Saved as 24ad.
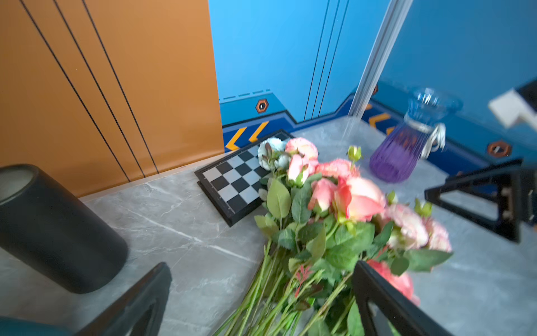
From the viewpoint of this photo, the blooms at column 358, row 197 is 0.262 metres away.
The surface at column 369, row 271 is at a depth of 0.086 metres.
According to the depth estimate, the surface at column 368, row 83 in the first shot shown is 0.736 metres from the camera.
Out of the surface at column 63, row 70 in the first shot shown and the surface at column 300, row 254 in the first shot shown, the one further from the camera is the surface at column 63, row 70 in the first shot shown.
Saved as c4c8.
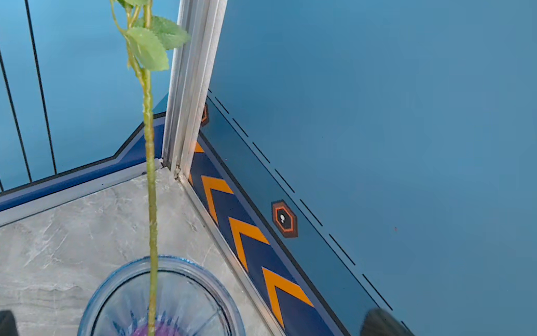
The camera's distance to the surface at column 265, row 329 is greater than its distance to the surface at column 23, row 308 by 0.096 metres.
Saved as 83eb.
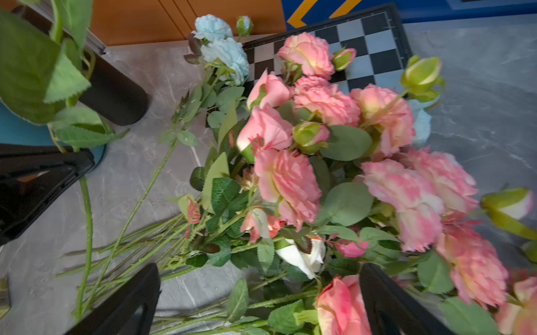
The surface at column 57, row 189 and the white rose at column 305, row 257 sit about 0.238 metres from each other.
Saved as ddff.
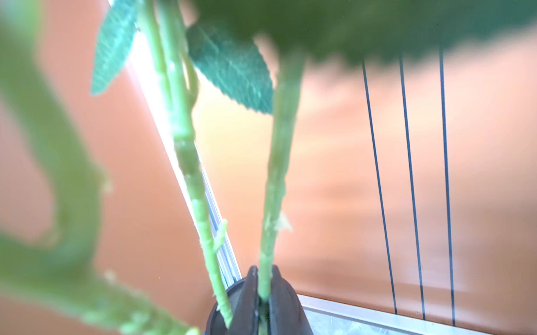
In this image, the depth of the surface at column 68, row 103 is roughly 0.265 metres.
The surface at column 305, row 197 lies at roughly 0.339 metres from the camera.
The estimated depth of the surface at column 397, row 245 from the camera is 0.298 metres.
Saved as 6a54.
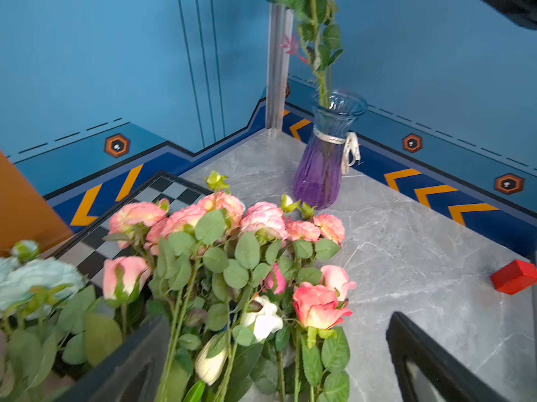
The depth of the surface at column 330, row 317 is 0.299 metres.
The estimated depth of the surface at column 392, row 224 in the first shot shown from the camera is 0.307 metres.
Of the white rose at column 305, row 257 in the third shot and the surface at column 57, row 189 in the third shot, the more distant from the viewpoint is the white rose at column 305, row 257 in the third shot.
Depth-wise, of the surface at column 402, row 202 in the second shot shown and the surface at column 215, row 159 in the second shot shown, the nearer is the surface at column 402, row 202 in the second shot shown.
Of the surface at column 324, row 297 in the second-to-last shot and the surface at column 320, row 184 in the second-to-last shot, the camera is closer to the surface at column 320, row 184 in the second-to-last shot.
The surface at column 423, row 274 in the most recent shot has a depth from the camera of 0.416 metres.
